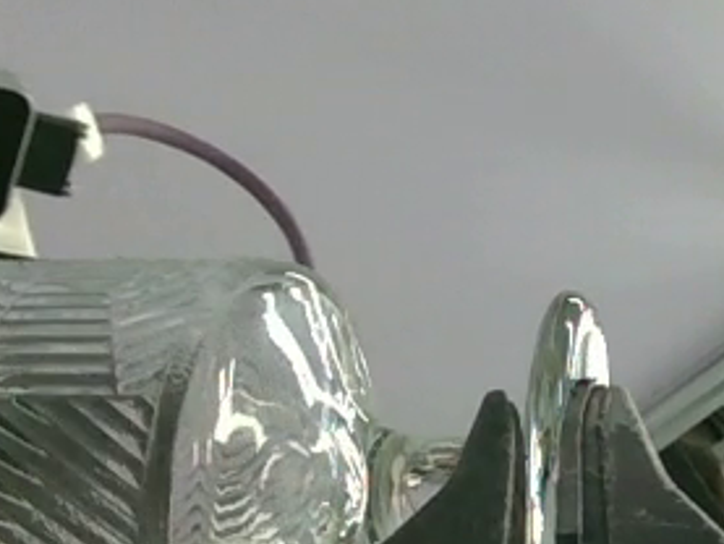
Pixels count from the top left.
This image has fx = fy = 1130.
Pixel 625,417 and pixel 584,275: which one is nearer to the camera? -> Pixel 625,417
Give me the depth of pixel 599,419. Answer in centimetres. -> 12.4 cm
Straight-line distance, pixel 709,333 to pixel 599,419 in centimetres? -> 83.4 cm
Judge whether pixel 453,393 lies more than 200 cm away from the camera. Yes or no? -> No
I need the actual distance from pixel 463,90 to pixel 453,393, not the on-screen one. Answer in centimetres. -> 23.8 cm
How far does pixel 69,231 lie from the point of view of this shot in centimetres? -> 79.8 cm
